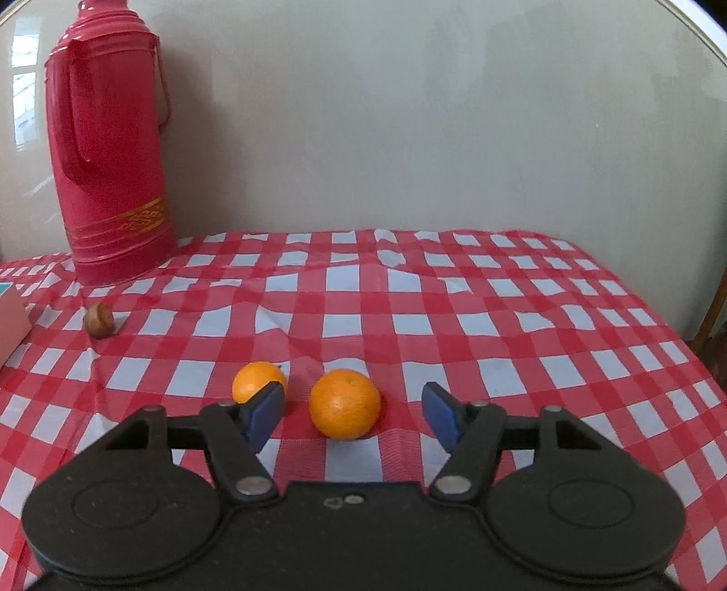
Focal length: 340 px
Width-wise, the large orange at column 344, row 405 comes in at 3.8 centimeters.
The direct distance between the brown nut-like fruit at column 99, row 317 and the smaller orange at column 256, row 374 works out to 17.4 centimeters.
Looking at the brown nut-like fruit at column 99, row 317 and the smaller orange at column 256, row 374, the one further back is the brown nut-like fruit.
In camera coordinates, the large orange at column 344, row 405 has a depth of 16.8 centimeters.
